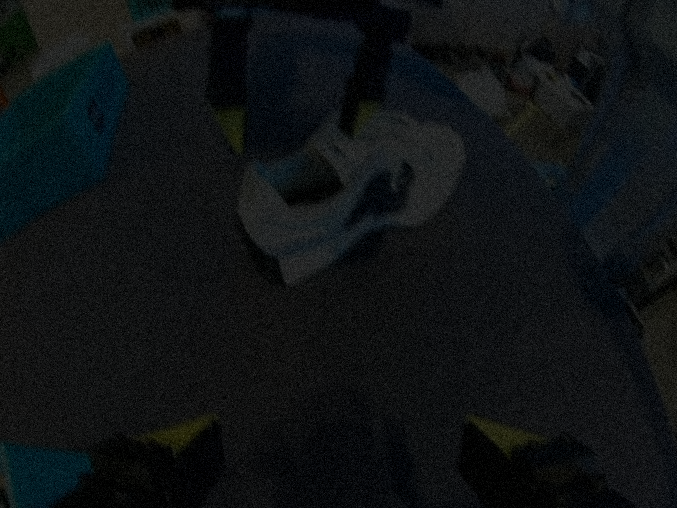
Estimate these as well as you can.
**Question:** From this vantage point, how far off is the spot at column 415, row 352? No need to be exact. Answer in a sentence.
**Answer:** Looking through the camera, the spot at column 415, row 352 is about 12 inches away.

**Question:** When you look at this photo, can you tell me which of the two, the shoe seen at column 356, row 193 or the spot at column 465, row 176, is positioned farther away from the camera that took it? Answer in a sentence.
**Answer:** Between the shoe seen at column 356, row 193 and the spot at column 465, row 176, the one lying at greater depth is the spot at column 465, row 176.

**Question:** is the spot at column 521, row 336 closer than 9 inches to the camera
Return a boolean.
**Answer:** False

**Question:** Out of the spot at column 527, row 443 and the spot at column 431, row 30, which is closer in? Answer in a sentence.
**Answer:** Of the spot at column 527, row 443 and the spot at column 431, row 30, the lower depth value goes to the spot at column 527, row 443.

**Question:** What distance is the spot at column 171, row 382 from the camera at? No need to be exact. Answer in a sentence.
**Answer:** Relative to the camera, the spot at column 171, row 382 sits at a depth of 11 inches.

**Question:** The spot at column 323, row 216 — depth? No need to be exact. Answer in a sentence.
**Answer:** The z-distance from the camera to the spot at column 323, row 216 is 11 inches.

